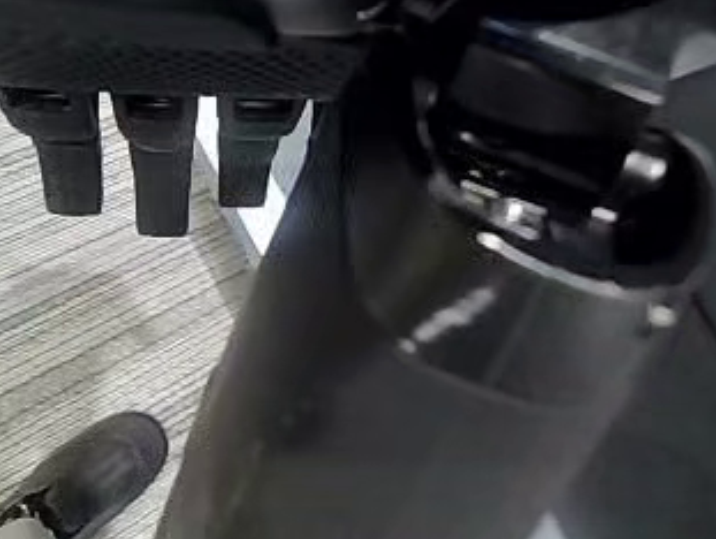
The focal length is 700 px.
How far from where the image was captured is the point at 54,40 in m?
0.066

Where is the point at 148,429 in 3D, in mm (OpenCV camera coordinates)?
(-165, 126, 540)

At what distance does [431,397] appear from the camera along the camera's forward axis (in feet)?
0.250

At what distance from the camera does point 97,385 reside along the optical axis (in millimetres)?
536

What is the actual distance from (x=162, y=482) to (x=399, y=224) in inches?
21.33

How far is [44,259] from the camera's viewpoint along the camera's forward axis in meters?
0.528

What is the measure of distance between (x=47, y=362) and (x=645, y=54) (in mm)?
533

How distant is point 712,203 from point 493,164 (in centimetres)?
2.3

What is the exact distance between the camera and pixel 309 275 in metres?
0.079

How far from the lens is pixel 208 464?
0.098 m

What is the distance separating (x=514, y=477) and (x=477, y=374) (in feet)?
0.054

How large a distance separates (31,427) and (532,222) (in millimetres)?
527

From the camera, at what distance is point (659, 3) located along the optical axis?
0.219 ft

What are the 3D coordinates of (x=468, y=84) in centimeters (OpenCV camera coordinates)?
(1.1, -1.8, 7.0)

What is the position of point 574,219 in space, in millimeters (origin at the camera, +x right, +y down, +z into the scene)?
(22, -5, 76)

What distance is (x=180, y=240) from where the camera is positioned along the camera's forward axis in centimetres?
58.0

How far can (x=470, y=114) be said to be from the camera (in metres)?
0.072
